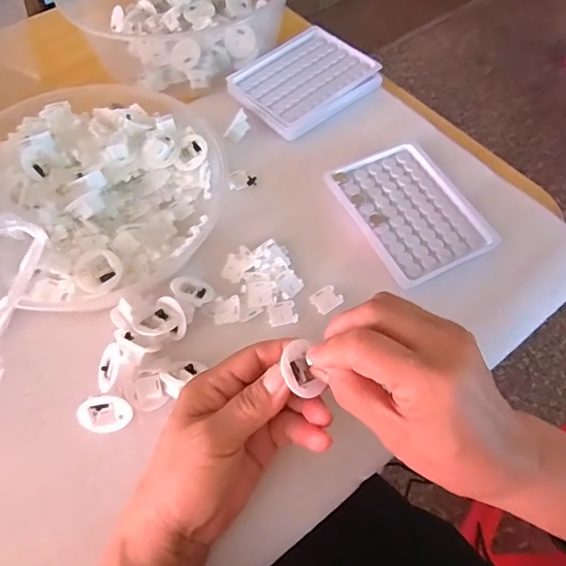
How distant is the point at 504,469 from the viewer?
0.235 metres

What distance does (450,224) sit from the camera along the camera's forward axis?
403mm

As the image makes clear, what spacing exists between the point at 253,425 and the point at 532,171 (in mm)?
1365

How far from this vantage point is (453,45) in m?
1.681

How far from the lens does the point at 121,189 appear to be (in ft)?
1.366

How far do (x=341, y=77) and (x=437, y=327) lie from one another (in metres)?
0.334

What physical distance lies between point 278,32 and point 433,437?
472mm

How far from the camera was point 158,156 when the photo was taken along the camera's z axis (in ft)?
1.320

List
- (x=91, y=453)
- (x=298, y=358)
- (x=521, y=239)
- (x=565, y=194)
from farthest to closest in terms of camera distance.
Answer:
(x=565, y=194), (x=521, y=239), (x=91, y=453), (x=298, y=358)

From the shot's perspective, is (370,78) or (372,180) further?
(370,78)

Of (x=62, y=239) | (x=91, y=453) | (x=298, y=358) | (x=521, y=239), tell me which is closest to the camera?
(x=298, y=358)

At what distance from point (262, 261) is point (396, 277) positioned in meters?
0.106

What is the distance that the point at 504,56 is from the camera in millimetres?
1690

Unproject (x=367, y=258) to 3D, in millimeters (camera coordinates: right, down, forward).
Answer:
(68, -20, 386)

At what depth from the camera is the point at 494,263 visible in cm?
39.0

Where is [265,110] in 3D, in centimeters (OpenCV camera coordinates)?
(-1.7, -16.4, 45.3)

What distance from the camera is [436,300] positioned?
0.370 m

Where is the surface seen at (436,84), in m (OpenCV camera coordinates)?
(0.511, -0.660, 1.595)

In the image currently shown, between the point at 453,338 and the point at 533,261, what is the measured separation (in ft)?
0.702

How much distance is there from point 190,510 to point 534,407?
3.393 ft

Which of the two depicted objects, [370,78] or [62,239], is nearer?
[62,239]

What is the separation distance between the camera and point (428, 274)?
0.376 metres

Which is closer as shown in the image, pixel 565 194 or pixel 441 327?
pixel 441 327
